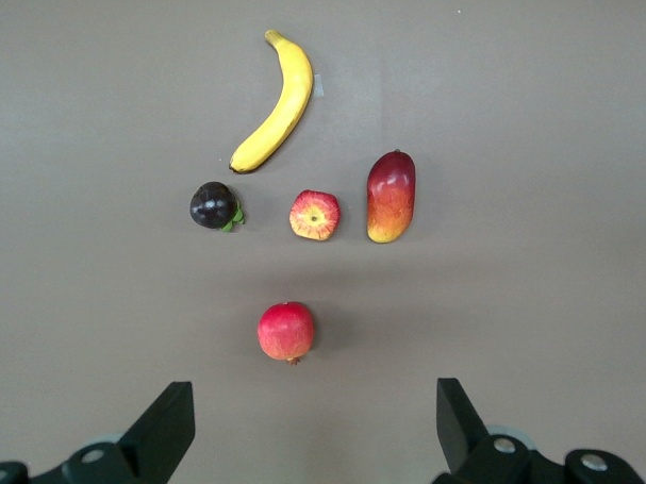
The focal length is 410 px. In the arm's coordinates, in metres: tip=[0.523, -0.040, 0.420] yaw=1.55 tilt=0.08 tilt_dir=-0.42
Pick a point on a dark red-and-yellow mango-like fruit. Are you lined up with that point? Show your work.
Dark red-and-yellow mango-like fruit: pixel (391, 183)
Where the gripper would land: (346, 229)
Offset right in the image ≈ 0.059 m
Offset up in the image ≈ 0.066 m
Image right, in the arm's axes = (cos(yaw), sin(yaw)) = (cos(1.55), sin(1.55)) = (0.021, 1.000)
Image up, in the arm's axes = (-sin(yaw), cos(yaw)) = (-1.000, 0.021)
Move = offset right × image right + offset up × image up = 0.059 × (0.021, 1.000) + 0.066 × (-1.000, 0.021) = (-0.065, 0.060) m
Goal = tip + move = (0.523, -0.040) + (-0.065, 0.060) = (0.458, 0.020) m
Distance to move = √((-0.065)² + 0.060²) = 0.088 m
Lined up (within 0.02 m)? 0.088 ≥ 0.02, so no
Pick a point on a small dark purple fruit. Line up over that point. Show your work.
Small dark purple fruit: pixel (216, 206)
Where the gripper would land: (346, 229)
Offset right in the image ≈ -0.166 m
Offset up in the image ≈ 0.040 m
Image right, in the arm's axes = (cos(yaw), sin(yaw)) = (cos(1.55), sin(1.55)) = (0.021, 1.000)
Image up, in the arm's axes = (-sin(yaw), cos(yaw)) = (-1.000, 0.021)
Move = offset right × image right + offset up × image up = -0.166 × (0.021, 1.000) + 0.040 × (-1.000, 0.021) = (-0.043, -0.165) m
Goal = tip + move = (0.523, -0.040) + (-0.043, -0.165) = (0.480, -0.205) m
Distance to move = √((-0.043)² + (-0.165)²) = 0.171 m
Already lined up (within 0.02 m)? 0.171 ≥ 0.02, so no
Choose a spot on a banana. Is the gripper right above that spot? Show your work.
Banana: pixel (278, 127)
Where the gripper would land: (346, 229)
Offset right in the image ≈ -0.084 m
Offset up in the image ≈ 0.139 m
Image right, in the arm's axes = (cos(yaw), sin(yaw)) = (cos(1.55), sin(1.55)) = (0.021, 1.000)
Image up, in the arm's axes = (-sin(yaw), cos(yaw)) = (-1.000, 0.021)
Move = offset right × image right + offset up × image up = -0.084 × (0.021, 1.000) + 0.139 × (-1.000, 0.021) = (-0.141, -0.081) m
Goal = tip + move = (0.523, -0.040) + (-0.141, -0.081) = (0.382, -0.121) m
Distance to move = √((-0.141)² + (-0.081)²) = 0.163 m
Lined up (within 0.02 m)? 0.163 ≥ 0.02, so no
